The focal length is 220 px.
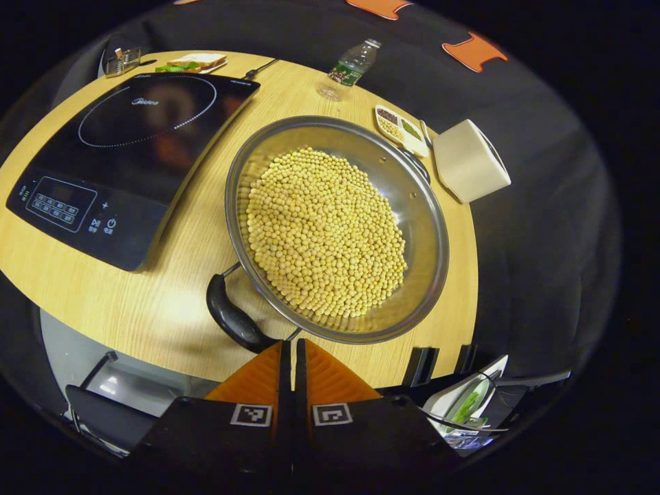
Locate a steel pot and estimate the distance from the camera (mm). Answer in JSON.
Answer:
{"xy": [419, 205], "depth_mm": 287}

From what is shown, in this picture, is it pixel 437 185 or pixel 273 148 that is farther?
pixel 437 185

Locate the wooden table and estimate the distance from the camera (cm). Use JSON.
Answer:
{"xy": [172, 309], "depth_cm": 16.2}

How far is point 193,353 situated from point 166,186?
0.604 feet

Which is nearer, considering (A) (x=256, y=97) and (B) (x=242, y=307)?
(B) (x=242, y=307)

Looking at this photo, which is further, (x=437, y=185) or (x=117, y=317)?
(x=437, y=185)

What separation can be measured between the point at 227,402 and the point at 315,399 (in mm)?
37

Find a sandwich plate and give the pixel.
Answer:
[193,64]

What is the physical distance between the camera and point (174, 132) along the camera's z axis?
166mm

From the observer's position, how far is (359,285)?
0.255m

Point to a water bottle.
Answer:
(350,68)

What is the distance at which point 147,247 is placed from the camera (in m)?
0.132

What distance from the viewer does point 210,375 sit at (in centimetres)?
15.9

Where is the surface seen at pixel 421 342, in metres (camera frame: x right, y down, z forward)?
(0.159, 0.171, 0.310)

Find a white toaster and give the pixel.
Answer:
[469,161]

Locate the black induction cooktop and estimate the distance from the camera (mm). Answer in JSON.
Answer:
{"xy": [124, 150], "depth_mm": 132}

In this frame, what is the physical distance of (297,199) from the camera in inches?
9.65

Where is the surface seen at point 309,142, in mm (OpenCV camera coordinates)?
(-20, -152, 251)

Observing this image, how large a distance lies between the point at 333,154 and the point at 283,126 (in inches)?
3.79

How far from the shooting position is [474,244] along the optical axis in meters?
0.499

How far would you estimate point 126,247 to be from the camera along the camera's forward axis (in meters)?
0.122

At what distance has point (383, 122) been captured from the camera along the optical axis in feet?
1.437

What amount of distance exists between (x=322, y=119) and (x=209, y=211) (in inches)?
7.27
